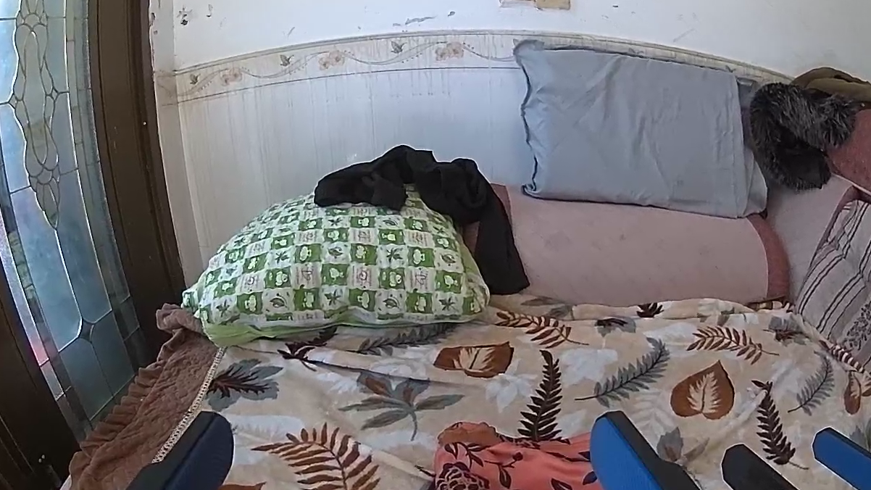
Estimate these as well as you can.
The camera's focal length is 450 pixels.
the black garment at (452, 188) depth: 87 centimeters
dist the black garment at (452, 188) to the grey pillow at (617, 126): 41 centimeters
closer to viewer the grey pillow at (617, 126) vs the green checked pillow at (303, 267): the green checked pillow
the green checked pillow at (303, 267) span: 49 centimeters
